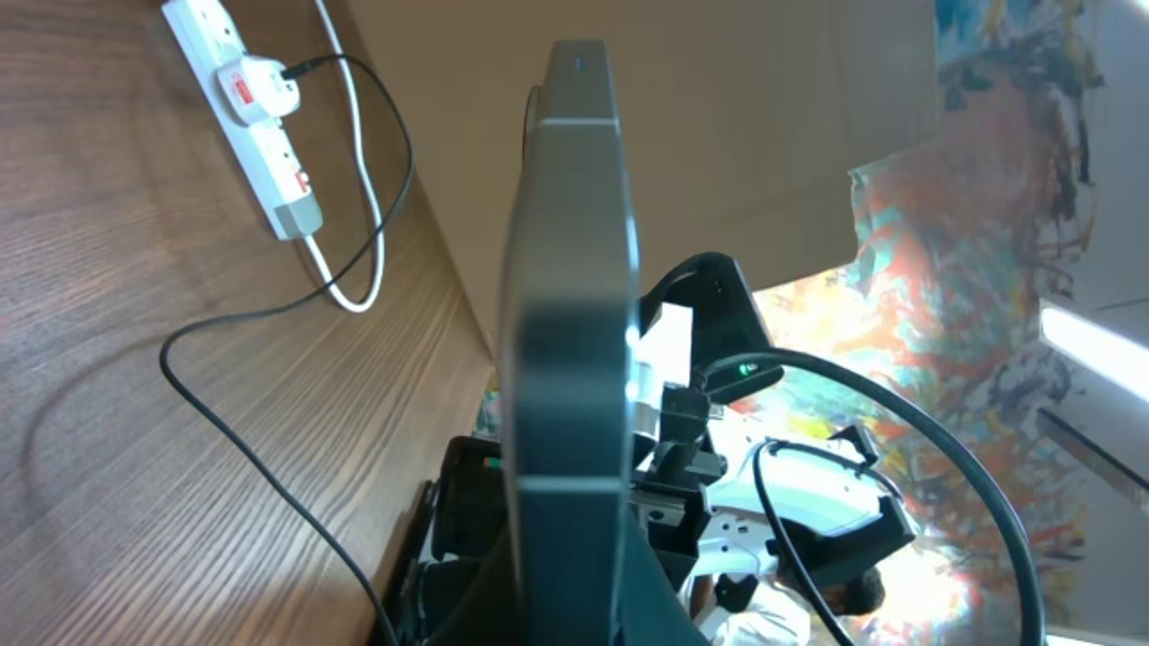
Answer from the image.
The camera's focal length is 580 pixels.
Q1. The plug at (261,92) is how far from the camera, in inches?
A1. 18

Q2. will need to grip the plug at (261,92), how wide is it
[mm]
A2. 47

